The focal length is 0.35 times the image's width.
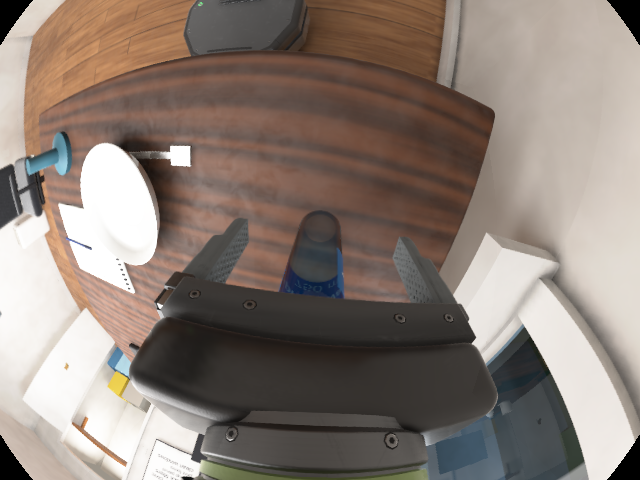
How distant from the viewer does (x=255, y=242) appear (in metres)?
0.377

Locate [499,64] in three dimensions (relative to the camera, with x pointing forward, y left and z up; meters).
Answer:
(0.410, -0.595, 0.582)

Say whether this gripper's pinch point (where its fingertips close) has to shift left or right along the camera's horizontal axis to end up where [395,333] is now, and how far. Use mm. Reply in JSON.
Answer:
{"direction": "right", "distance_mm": 22}

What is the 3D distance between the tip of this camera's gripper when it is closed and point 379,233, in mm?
213

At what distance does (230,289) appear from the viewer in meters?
0.074

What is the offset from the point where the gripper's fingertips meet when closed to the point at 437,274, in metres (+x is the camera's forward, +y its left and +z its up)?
(-0.044, -0.067, -0.021)

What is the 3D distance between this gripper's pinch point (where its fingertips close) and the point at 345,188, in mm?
179

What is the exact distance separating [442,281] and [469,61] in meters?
1.044

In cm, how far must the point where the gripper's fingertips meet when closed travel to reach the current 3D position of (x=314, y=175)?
17.8

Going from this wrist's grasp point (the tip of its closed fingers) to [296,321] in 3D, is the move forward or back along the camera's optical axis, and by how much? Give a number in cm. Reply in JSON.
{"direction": "back", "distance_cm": 9.8}

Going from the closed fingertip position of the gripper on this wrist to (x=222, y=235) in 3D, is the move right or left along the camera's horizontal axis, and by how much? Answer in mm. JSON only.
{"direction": "left", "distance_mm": 62}

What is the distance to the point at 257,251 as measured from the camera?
1.267 feet

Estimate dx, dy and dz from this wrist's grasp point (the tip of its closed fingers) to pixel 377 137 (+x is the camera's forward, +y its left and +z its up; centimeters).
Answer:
(11.9, -7.7, 14.1)

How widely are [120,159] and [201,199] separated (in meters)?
0.203

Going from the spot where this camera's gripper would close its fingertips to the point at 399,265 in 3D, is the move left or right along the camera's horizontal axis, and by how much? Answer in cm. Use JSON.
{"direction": "right", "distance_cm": 5.4}

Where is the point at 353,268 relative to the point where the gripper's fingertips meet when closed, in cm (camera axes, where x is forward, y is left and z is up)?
(22.7, -5.7, -5.1)

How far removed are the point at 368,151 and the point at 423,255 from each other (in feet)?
0.672

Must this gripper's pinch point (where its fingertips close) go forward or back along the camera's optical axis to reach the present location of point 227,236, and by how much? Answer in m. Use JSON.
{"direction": "back", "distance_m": 0.034}

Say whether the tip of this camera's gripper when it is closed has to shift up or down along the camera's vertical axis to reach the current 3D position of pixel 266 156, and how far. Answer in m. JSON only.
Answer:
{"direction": "up", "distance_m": 0.120}

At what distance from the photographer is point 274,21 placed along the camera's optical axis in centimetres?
53.8
